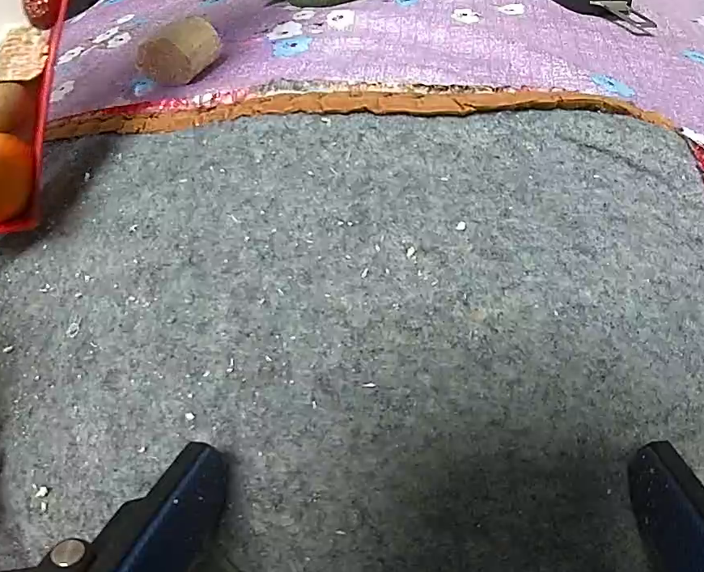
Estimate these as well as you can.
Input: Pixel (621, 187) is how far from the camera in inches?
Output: 6.2
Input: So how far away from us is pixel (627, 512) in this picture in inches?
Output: 3.7
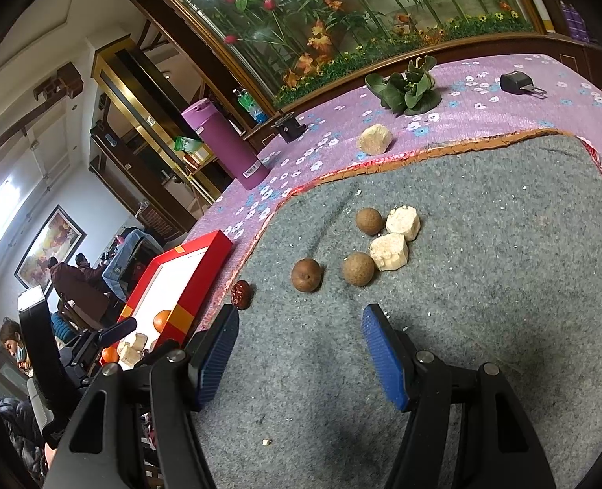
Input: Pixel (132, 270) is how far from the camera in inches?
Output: 126.1
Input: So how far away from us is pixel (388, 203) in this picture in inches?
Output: 8.2
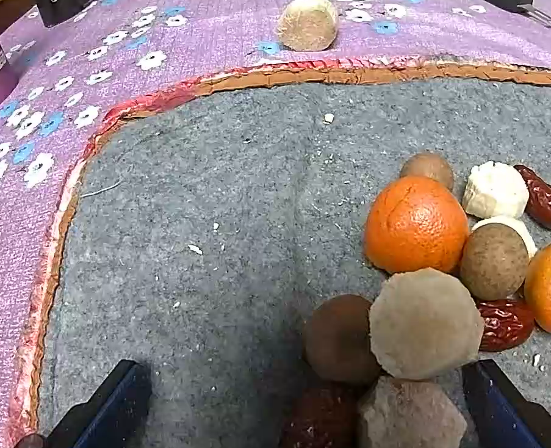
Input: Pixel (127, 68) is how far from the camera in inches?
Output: 9.7
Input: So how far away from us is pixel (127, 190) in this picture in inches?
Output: 6.2
